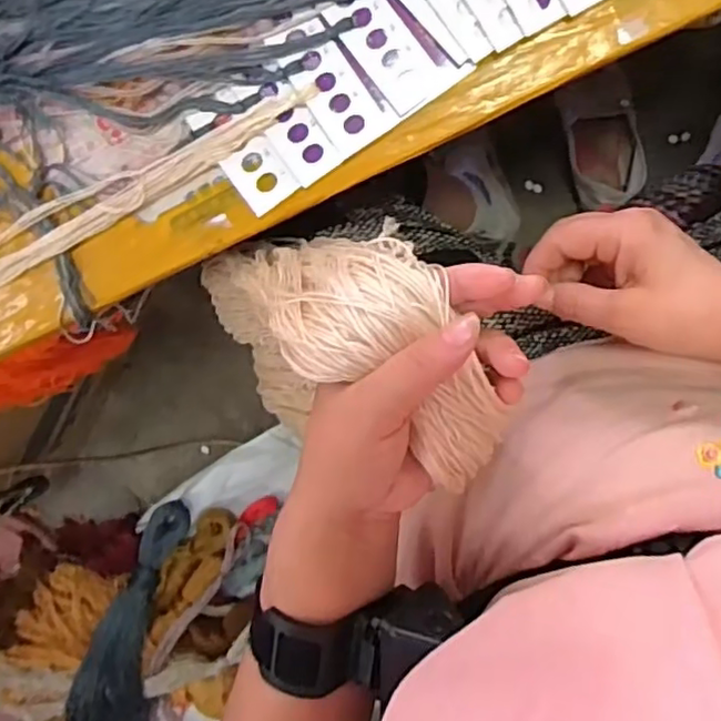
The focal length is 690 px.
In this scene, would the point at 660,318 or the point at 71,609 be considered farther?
the point at 71,609

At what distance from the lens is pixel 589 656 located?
24.5cm

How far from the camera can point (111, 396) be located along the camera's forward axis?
1065 mm

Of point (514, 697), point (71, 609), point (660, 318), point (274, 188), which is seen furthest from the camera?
point (71, 609)

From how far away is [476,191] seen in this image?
80.1 cm

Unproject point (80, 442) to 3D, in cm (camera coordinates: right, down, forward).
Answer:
(-42.1, 12.1, 106.7)

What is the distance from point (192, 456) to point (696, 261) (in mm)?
874

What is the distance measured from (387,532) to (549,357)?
0.154 metres

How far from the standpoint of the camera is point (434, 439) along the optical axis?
282 millimetres

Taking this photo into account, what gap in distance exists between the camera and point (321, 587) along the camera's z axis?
30.6 centimetres

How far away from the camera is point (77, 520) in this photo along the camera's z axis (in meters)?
1.098

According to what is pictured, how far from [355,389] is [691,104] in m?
0.801

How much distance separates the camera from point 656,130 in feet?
2.886

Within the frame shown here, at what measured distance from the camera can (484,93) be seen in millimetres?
356

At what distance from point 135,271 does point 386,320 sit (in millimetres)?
200

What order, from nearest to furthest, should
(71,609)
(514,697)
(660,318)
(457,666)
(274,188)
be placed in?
(514,697) → (457,666) → (660,318) → (274,188) → (71,609)

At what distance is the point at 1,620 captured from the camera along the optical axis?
107.3 cm

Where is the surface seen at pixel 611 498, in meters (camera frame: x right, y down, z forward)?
(0.115, 0.063, 0.319)

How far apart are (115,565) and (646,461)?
0.922 meters

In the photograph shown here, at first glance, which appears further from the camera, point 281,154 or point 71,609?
point 71,609

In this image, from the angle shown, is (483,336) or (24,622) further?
(24,622)

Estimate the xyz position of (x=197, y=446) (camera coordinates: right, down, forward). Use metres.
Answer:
(-0.240, 0.126, 1.048)

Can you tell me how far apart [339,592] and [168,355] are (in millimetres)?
773
